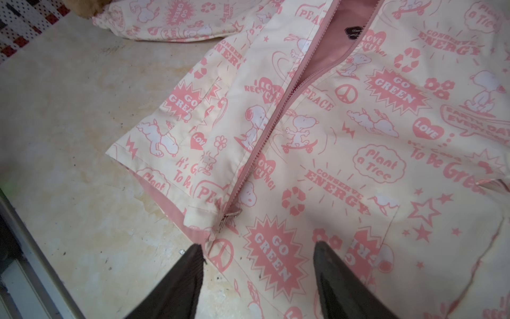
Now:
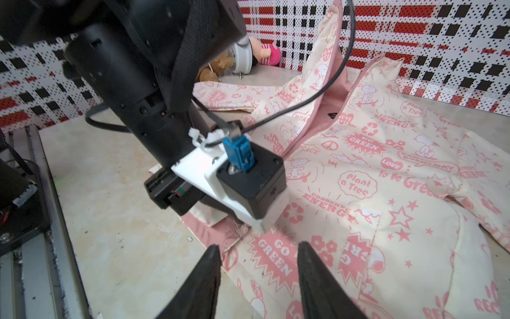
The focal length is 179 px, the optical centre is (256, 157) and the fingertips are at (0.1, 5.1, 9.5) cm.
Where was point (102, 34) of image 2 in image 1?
out of view
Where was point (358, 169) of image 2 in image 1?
[383, 143]
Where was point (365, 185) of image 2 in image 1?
[389, 166]
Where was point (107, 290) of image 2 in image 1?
[110, 317]
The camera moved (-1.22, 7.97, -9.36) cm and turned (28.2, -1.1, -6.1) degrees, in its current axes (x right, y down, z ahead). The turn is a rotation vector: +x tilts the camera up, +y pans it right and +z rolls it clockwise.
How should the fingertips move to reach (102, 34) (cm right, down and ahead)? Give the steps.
Same point in image 1: out of view, so can't triangulate
Depth by eye ≈ 11.6 cm
Right of the camera ≈ -10.0 cm
Down from the camera ≈ -7.4 cm
From the fingertips = (right, down, depth) - fingertips = (-10.0, -7.4, 11.6) - (0.1, 5.1, 9.5) = (-10.1, -12.5, 2.1) cm
Between the fingers? no
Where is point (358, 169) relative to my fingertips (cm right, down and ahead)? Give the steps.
Same point in image 1: (383, 143)
Lens distortion: small
Without the rotation = (383, 143) rotated by (-28.2, 1.1, 6.1) degrees = (399, 253)
Shift in y = 253 - 169 = 84 px
Pixels from centre = 253 - 157 = 96 px
Depth = (focal length * move down - pixels from centre * move ahead) / shift = (179 * 7.97 - 96 * (-9.36)) / 84 = (1426.63 - (-898.56)) / 84 = 2325.19 / 84 = 27.7 cm
Right of the camera = (x - centre x) * depth / focal length = (358 - 256) * 27.7 / 179 = 15.8 cm
Down from the camera = (y - centre y) * depth / focal length = (169 - 157) * 27.7 / 179 = 1.9 cm
From the fingertips = (right, down, depth) - fingertips = (15.8, 1.9, 27.7) - (0.1, 5.1, 9.5) = (15.7, -3.2, 18.2) cm
Between the fingers? no
